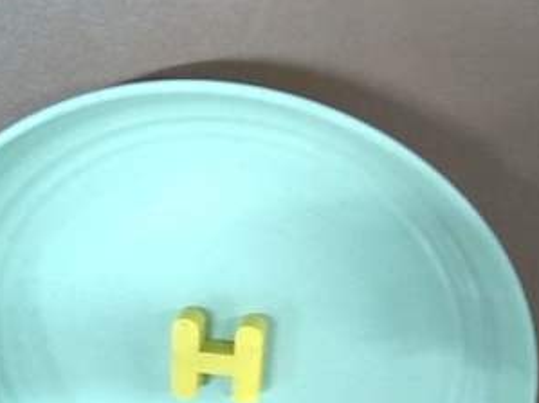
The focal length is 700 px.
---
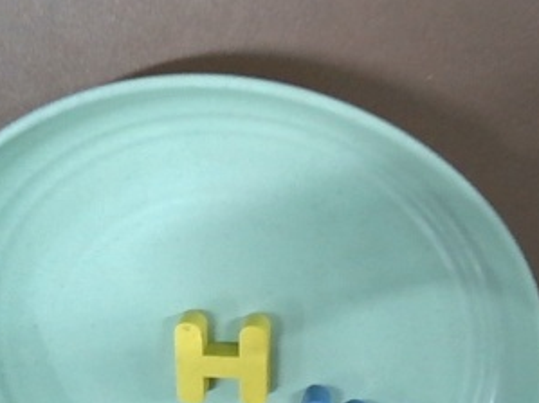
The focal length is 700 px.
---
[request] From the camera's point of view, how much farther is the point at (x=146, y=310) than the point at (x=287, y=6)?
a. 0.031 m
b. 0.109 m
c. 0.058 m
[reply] a. 0.031 m
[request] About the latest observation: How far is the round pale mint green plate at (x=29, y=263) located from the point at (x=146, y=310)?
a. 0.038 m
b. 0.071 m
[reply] a. 0.038 m
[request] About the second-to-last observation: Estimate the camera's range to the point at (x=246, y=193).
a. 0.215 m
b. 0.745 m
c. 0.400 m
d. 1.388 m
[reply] a. 0.215 m
